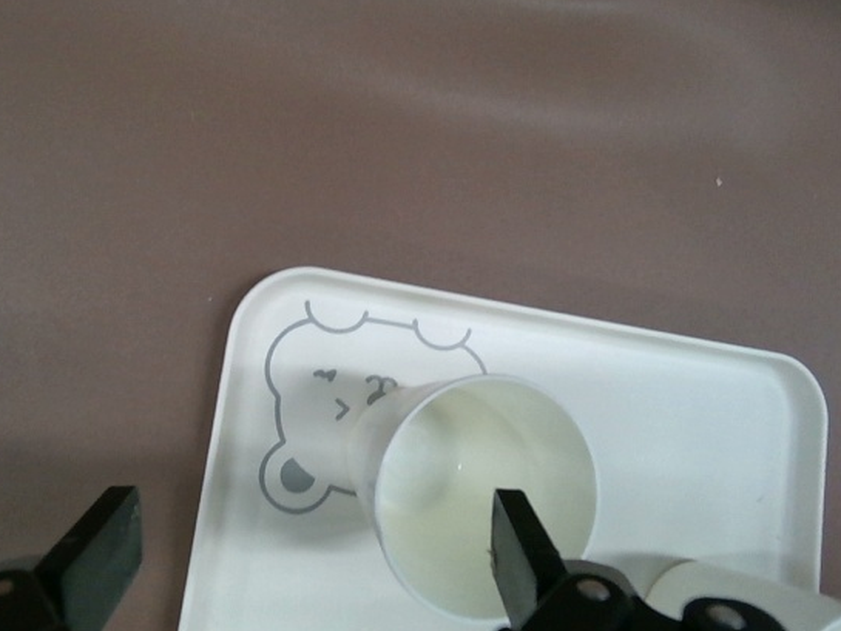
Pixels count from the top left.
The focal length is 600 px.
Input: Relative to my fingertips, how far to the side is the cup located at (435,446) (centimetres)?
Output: right by 4.7cm
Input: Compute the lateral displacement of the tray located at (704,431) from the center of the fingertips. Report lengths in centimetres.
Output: right by 18.8cm
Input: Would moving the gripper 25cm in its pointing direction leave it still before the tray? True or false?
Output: false
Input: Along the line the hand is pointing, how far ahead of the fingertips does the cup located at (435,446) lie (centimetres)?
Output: 10.3cm
